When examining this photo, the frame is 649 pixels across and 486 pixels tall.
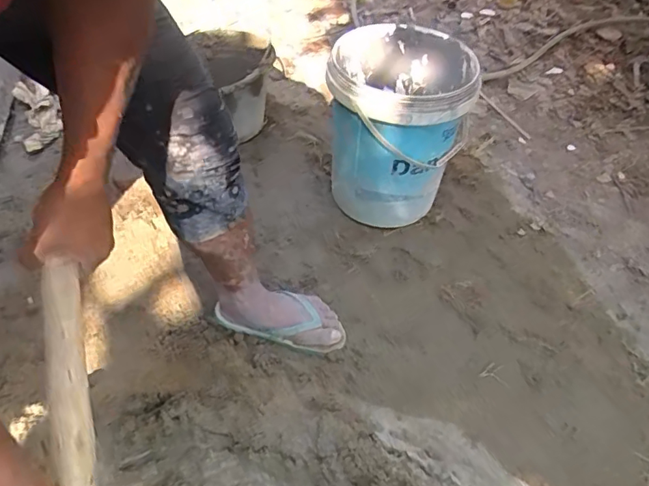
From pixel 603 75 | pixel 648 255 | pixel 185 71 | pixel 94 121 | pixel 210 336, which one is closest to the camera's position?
pixel 94 121

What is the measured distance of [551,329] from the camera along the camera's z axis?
1091 mm

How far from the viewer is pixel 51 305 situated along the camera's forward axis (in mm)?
500

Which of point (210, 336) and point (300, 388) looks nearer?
point (300, 388)

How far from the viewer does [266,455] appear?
0.70m

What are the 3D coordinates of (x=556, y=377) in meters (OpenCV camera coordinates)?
(0.460, 0.266, 1.024)

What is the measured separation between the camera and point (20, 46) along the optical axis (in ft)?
2.02

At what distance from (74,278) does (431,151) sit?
80.2 cm

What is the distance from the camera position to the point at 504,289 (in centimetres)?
116.1

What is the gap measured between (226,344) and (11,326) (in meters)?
0.48

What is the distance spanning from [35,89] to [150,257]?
708 mm

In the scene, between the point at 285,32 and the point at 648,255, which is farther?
the point at 285,32

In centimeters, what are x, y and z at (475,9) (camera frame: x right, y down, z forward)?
(66.6, -103.0, 223.1)

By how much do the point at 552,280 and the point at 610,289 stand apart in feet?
0.47

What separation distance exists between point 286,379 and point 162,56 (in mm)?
568

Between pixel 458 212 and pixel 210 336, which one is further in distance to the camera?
pixel 458 212

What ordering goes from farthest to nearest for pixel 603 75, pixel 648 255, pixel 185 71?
1. pixel 603 75
2. pixel 648 255
3. pixel 185 71

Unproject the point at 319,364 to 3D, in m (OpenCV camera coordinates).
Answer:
(-0.010, 0.234, 1.002)

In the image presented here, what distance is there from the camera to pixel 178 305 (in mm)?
1111

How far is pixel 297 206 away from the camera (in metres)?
1.30

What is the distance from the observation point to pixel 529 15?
2.25m

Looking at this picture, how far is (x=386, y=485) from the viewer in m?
0.65

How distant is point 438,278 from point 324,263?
26.3 centimetres
